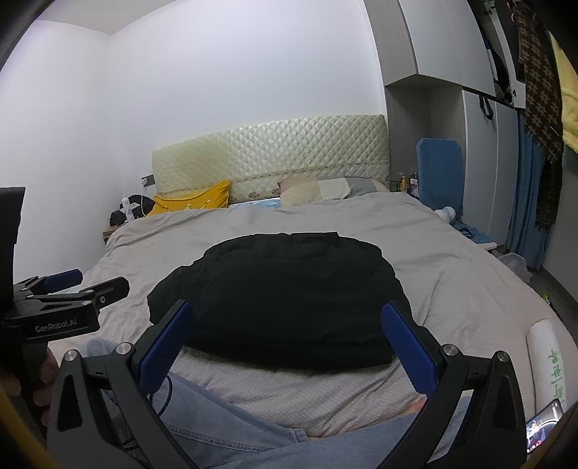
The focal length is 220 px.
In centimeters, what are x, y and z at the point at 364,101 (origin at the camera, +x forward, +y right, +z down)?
(132.3, 56.8, -99.4)

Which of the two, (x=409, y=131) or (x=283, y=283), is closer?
(x=283, y=283)

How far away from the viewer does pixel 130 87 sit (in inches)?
48.78

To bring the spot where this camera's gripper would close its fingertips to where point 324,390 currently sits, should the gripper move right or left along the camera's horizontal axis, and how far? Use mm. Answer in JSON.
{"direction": "right", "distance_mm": 61}

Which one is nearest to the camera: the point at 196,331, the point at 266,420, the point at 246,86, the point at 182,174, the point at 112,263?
the point at 266,420

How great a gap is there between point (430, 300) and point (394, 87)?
1.499 metres

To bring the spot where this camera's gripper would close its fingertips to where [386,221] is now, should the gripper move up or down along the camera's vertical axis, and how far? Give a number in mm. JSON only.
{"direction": "up", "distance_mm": 104}

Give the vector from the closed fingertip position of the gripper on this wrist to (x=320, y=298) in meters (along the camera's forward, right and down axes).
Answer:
(0.229, 0.057, 0.065)

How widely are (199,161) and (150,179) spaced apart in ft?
1.868

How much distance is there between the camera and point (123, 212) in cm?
145.2

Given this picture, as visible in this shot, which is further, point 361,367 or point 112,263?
point 112,263

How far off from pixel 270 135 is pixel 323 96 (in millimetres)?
480

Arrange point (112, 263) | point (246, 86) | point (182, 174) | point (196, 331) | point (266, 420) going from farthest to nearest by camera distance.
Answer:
point (182, 174) → point (246, 86) → point (112, 263) → point (196, 331) → point (266, 420)

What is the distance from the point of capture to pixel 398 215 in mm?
892

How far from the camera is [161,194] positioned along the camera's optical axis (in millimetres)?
1543

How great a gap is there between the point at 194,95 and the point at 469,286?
6.263ft

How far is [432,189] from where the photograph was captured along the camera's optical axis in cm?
104.9

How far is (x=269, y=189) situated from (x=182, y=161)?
69.8 cm

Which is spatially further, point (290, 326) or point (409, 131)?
point (409, 131)

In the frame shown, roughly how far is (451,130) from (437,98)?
275 mm

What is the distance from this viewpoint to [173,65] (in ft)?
3.921

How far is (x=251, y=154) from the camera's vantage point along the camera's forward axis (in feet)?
4.725

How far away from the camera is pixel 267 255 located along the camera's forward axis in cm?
48.5

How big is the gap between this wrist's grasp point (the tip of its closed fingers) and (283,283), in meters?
0.259

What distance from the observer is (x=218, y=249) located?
598 millimetres

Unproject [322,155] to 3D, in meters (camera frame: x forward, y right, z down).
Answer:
(1.415, 0.243, -0.552)

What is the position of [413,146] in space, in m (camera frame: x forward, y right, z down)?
(1.368, 0.955, -0.686)
